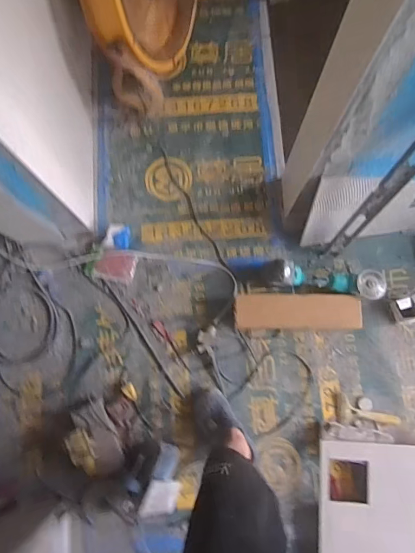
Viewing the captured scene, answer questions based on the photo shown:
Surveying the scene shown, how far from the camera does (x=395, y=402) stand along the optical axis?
4.194 ft

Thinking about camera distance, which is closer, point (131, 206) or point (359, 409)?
point (359, 409)

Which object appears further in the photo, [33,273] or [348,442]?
[33,273]

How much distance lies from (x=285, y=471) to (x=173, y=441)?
14.23 inches

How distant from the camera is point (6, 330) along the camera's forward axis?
1325 millimetres

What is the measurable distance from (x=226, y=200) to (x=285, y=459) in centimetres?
87.7

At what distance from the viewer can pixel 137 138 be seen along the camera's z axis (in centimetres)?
146.3

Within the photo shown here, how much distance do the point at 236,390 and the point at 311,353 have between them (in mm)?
278

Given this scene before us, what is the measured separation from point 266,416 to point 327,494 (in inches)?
11.04

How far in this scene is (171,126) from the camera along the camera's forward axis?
57.68 inches

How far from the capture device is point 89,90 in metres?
1.45

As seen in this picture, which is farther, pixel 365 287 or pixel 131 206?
pixel 131 206

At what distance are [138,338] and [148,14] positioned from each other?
1032mm

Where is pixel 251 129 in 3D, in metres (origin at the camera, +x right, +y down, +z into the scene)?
(0.161, -0.544, 1.460)

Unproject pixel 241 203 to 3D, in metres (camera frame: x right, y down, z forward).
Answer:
(0.120, -0.258, 1.400)

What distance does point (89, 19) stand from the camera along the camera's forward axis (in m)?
1.16

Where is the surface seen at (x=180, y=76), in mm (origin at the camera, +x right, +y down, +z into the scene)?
(-101, -744, 1468)

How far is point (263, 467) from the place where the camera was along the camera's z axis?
4.053ft

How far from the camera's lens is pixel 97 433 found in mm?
1213

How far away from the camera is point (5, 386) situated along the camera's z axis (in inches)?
50.61

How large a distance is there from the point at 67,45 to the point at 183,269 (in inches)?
31.22
